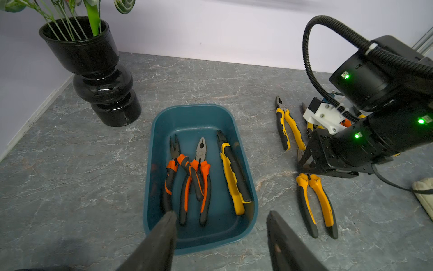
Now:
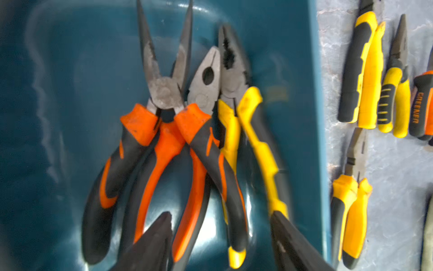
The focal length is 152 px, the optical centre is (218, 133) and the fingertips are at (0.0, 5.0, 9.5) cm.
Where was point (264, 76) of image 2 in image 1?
[231, 139]
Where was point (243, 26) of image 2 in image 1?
[222, 128]
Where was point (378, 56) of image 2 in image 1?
[290, 120]
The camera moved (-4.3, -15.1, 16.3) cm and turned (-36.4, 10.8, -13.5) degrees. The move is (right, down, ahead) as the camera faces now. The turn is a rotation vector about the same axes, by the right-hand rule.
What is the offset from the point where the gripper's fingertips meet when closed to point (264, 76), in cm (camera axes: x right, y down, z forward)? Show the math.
Match in image 1: (231, 139)
Lens distortion: small
Corrected for the turn = (231, 139) rotated by (36.4, -10.8, 13.5) degrees = (212, 31)
Parallax in x = 212 − 264 = -52 px
Pixels from centre = 212 − 218 = -6 px
Depth = (focal length × move right − pixels from centre × move ahead) / parallax = (152 × (-4.3) − (-6) × 16.3) / (-52) = (-653.6 − (-97.8)) / (-52) = -555.8 / (-52) = 10.7 cm
Right of the camera ≈ 3.2 cm
Down from the camera ≈ -3.7 cm
Offset = (right, down, depth) − fingertips = (3.2, -3.7, 10.7) − (0.0, 5.0, 9.5) = (3.2, -8.7, 1.2) cm
Would the fingertips close on that exact spot? no
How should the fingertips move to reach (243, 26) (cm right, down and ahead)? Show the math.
Match in image 1: (222, 128)
Lens distortion: small
Corrected for the turn = (222, 128) rotated by (36.4, -10.8, 13.5) degrees = (205, 10)
Parallax in x = 205 − 243 = -38 px
Pixels from centre = 205 − 218 = -13 px
Depth = (focal length × move right − pixels from centre × move ahead) / parallax = (152 × (-4.3) − (-13) × 16.3) / (-38) = (-653.6 − (-211.9)) / (-38) = -441.7 / (-38) = 11.6 cm
Right of the camera ≈ 1.9 cm
Down from the camera ≈ -7.6 cm
Offset = (right, down, depth) − fingertips = (1.9, -7.6, 11.6) − (0.0, 5.0, 9.5) = (1.9, -12.6, 2.1) cm
Would the fingertips close on that exact spot? no
